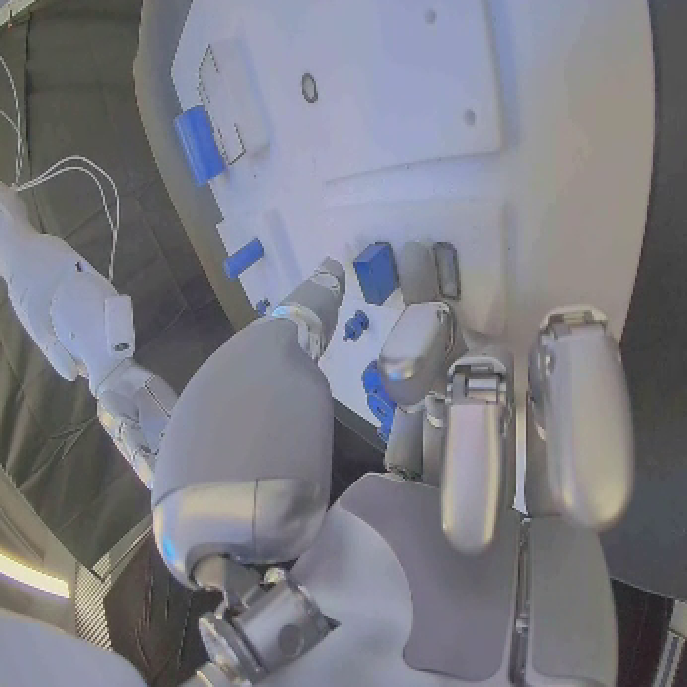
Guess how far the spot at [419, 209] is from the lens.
Looks like 4.4 inches.
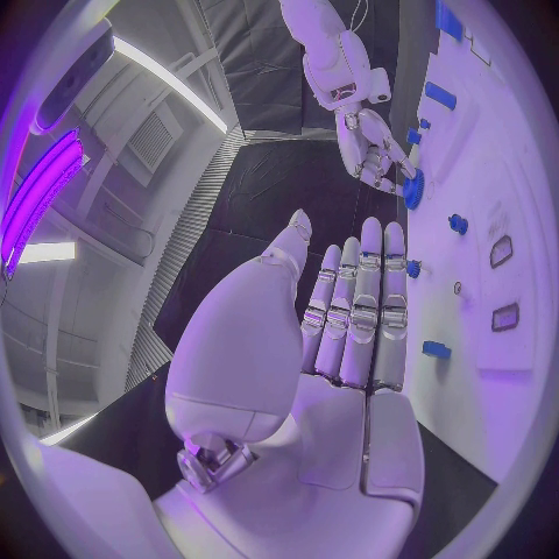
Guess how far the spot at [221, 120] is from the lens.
Looks like 58.4 inches.
